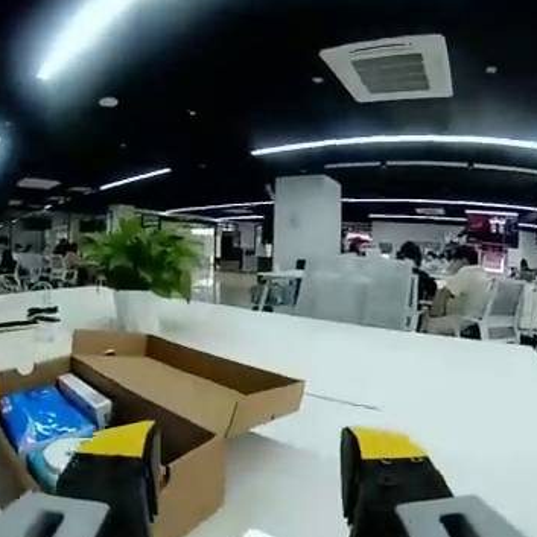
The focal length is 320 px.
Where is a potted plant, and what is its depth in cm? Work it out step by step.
Location: (142, 262)
Edges: (111, 288), (194, 245)
Span in pixels = √((194 − 111)² + (288 − 245)²) = 93 px
Real span ≈ 27.3 cm
Distance = focal length × real span ÷ span in pixels = 320 × 27.3 ÷ 93 = 93.9 cm
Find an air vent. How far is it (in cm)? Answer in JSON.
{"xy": [391, 66], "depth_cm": 182.9}
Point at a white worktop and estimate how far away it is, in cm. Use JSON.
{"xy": [458, 402], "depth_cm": 45.2}
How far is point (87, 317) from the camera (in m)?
1.056
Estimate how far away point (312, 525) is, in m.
0.231
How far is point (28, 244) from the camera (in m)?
4.856
